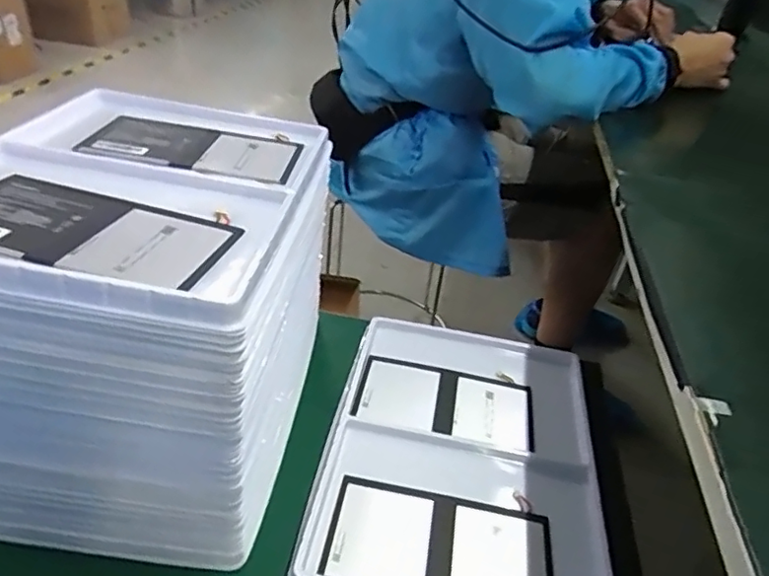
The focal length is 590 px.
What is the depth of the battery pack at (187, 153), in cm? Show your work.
Edges: (91, 134), (295, 164)
Physical size ≈ 18.0 cm
Size in the image = √((295 - 91)² + (164 - 134)²) = 206 px
Distance = focal length · physical size / size in the image = 590 · 18.0 / 206 = 51.6 cm
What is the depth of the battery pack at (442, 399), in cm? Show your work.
Edges: (357, 388), (531, 422)
Physical size ≈ 17.7 cm
Size in the image = √((531 - 357)² + (422 - 388)²) = 177 px
Distance = focal length · physical size / size in the image = 590 · 17.7 / 177 = 59.0 cm
